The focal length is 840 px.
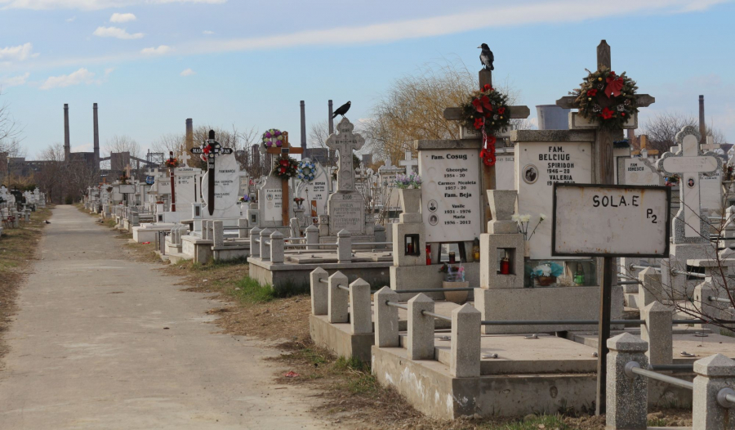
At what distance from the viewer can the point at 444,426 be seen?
717 cm

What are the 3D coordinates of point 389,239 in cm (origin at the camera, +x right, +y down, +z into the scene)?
(66, 71, 2456)

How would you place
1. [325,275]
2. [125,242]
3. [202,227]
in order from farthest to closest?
1. [125,242]
2. [202,227]
3. [325,275]

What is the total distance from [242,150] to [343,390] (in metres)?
69.1

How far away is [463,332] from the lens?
7328mm

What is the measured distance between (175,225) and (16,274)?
1291 centimetres

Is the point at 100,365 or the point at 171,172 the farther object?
the point at 171,172

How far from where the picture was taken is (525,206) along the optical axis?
10836 millimetres

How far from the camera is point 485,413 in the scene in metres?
7.32

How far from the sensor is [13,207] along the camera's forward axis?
52.8 m

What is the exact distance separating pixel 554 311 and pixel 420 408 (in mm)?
2766

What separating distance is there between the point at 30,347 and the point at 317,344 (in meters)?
4.18

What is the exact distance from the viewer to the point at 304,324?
44.4 ft

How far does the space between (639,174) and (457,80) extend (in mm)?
13482

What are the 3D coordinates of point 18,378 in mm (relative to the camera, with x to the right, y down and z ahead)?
(-4144, 1934, 9961)

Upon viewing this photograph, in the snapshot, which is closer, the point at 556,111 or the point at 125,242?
the point at 556,111

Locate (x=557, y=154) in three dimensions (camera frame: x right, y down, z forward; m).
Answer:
(2.44, -0.78, 10.80)

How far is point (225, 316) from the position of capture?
50.2 ft

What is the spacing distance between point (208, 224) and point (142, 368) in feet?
47.3

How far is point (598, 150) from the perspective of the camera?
10742mm

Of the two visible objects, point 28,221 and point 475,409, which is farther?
point 28,221

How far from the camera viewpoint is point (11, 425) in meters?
7.76

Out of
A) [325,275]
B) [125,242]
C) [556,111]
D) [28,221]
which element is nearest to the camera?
[325,275]
